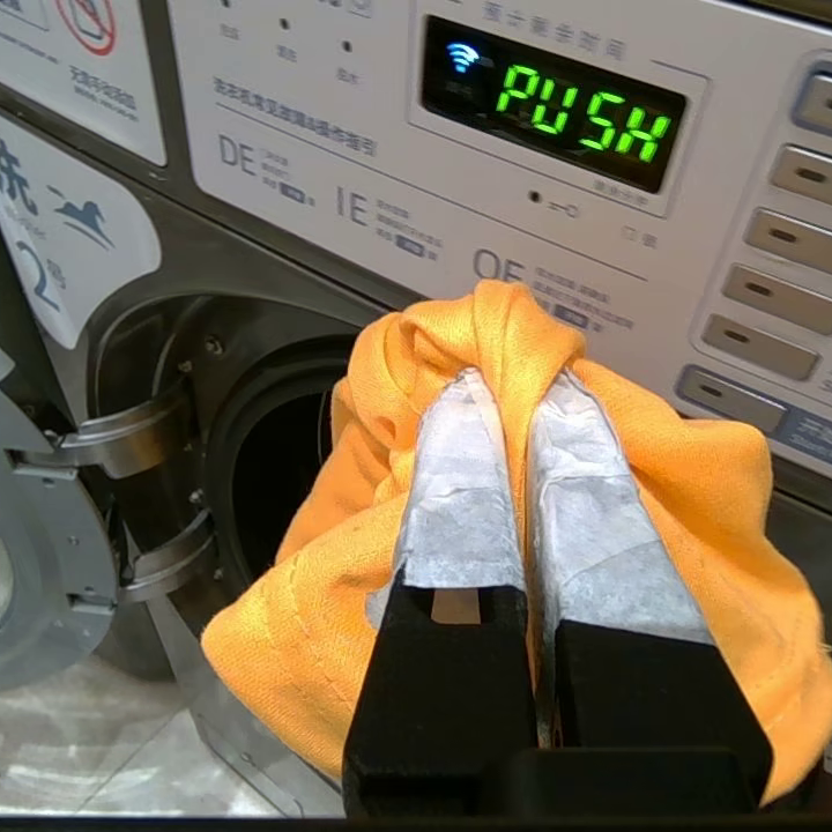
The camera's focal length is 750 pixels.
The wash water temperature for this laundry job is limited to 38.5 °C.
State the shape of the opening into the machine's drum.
The opening into the drum is round.
What depth does the camera see the panel display seen at <584, 110> at? Reply in plain English.
The distance between the lens and the panel display seen at <584, 110> is 179 mm.
Find the true width of the panel display seen at <584, 110>. Reply in plain English.
The width across the panel display seen at <584, 110> works out to 23 mm.
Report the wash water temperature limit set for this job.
The wash water temperature limit is 38.5 °C.
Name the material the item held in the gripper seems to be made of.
The held item seems to be made of woven fabric.
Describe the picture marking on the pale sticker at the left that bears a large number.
The sticker has a blue-grey picture of a horse with streaks beneath it.
